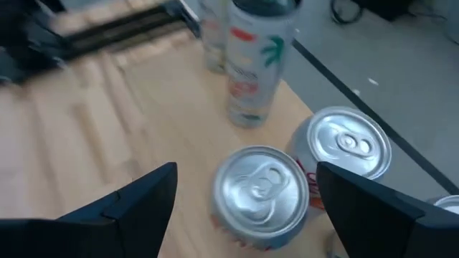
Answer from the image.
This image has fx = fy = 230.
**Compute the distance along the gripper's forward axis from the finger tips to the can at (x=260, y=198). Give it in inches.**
About 0.7 in.

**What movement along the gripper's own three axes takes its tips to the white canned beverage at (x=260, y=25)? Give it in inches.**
To get to the white canned beverage at (x=260, y=25): 0.5 in to the right, 2.7 in up and 3.4 in forward.

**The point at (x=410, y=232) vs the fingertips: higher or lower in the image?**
The point at (x=410, y=232) is lower in the image.

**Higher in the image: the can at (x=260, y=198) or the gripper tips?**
In the image, the gripper tips appear higher than the can at (x=260, y=198).

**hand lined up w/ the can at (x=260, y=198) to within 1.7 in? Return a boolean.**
True

